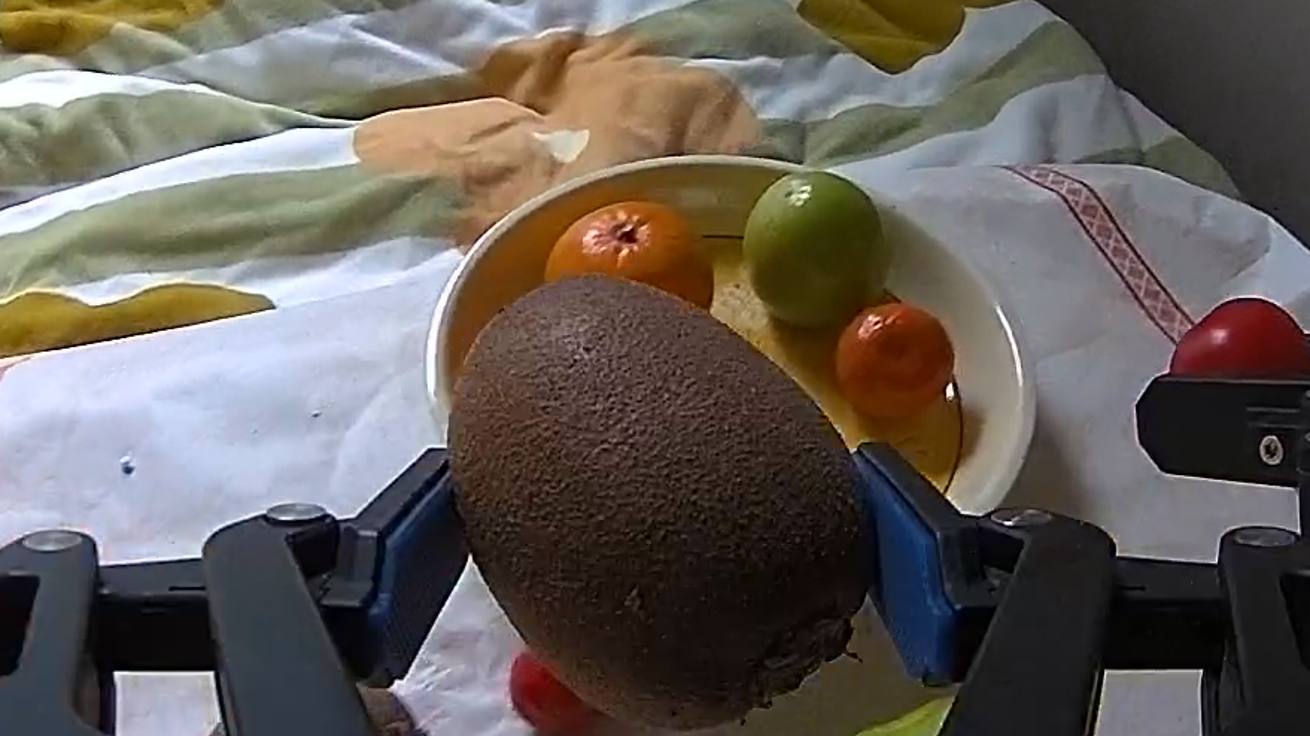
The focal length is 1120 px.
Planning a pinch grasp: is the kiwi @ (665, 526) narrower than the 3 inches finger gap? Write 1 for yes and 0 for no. 1
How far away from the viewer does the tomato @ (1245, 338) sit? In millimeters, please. 188 millimeters, roughly.
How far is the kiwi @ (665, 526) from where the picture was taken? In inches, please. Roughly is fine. Its depth is about 5 inches.
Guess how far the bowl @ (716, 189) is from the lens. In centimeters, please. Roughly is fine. The camera is 44 centimeters from the bowl @ (716, 189).
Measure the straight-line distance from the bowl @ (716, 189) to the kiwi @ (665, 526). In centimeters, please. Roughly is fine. Best guess: 32 centimeters.
